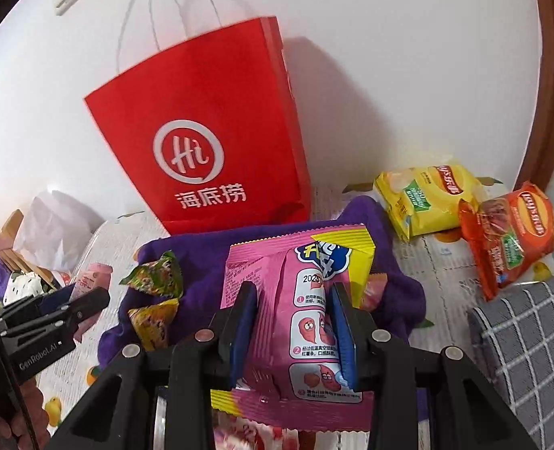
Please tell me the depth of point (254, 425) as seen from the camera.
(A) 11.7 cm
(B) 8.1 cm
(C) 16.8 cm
C
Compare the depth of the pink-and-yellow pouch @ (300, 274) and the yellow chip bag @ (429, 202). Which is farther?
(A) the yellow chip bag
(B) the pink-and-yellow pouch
A
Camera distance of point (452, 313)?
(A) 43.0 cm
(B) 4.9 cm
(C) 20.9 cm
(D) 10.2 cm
C
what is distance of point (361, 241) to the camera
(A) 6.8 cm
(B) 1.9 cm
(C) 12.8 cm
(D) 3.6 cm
C
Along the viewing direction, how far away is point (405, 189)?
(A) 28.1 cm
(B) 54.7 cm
A
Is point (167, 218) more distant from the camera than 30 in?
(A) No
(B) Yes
A
